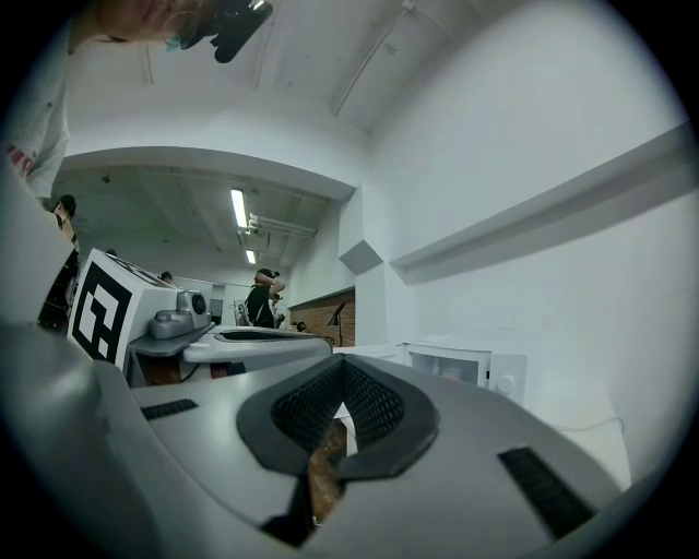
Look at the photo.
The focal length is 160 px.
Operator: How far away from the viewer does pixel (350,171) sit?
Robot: 1.269 m
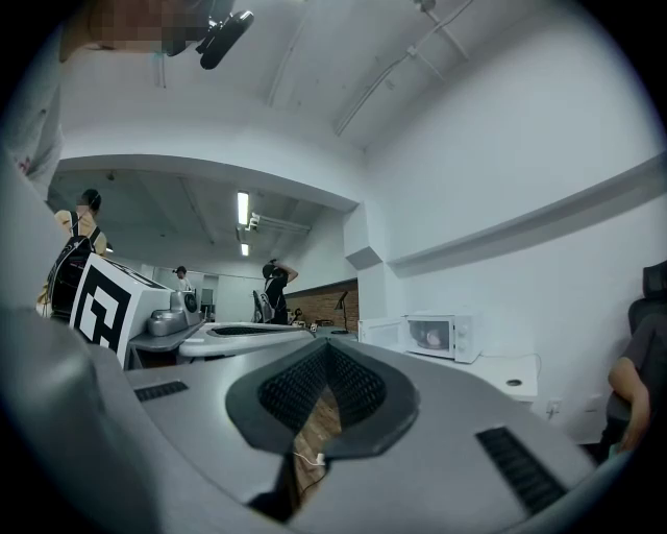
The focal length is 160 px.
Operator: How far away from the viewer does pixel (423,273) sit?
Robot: 1.236 m
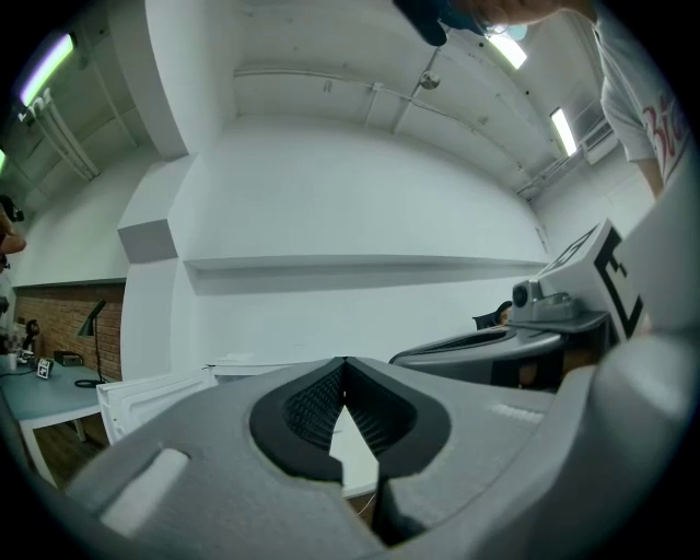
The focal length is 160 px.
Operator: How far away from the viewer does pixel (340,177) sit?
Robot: 1.045 m
